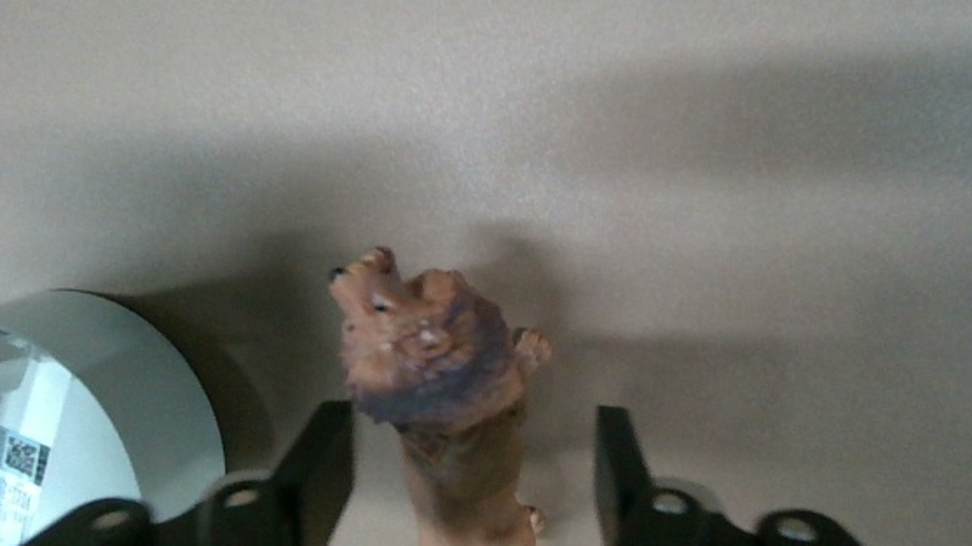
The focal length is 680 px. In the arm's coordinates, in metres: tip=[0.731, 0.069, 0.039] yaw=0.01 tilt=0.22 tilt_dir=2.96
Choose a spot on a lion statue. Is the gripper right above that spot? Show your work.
Lion statue: at (445, 433)
Spot straight below the gripper: (472, 465)
Gap right in the image ~ 0.000 m
Gap up in the image ~ 0.017 m
Image right, in the arm's axes = (cos(yaw), sin(yaw)) = (cos(0.01), sin(0.01)) = (1.000, 0.010)
Image up, in the arm's axes = (-sin(yaw), cos(yaw)) = (-0.010, 1.000)
Move = gap right * image right + gap up * image up = 0.000 * (1.000, 0.010) + 0.017 * (-0.010, 1.000) = (0.000, 0.017) m
New position = tip + move = (0.731, 0.069) + (0.000, 0.017) = (0.731, 0.086) m
Distance to move = sqrt(0.000**2 + 0.017**2) = 0.017 m
Lined up (within 0.02 m)? 0.017 < 0.02, so yes
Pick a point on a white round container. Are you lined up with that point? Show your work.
White round container: at (82, 421)
Spot straight below the gripper: (472, 465)
Gap right in the image ~ -0.121 m
Gap up in the image ~ 0.001 m
Image right, in the arm's axes = (cos(yaw), sin(yaw)) = (cos(0.01), sin(0.01)) = (1.000, 0.010)
Image up, in the arm's axes = (-sin(yaw), cos(yaw)) = (-0.010, 1.000)
Move = gap right * image right + gap up * image up = -0.121 * (1.000, 0.010) + 0.001 * (-0.010, 1.000) = (-0.121, 0.000) m
New position = tip + move = (0.731, 0.069) + (-0.121, 0.000) = (0.610, 0.069) m
Distance to move = sqrt((-0.121)**2 + 0.000**2) = 0.121 m
Lined up (within 0.02 m)? 0.121 >= 0.02, so no
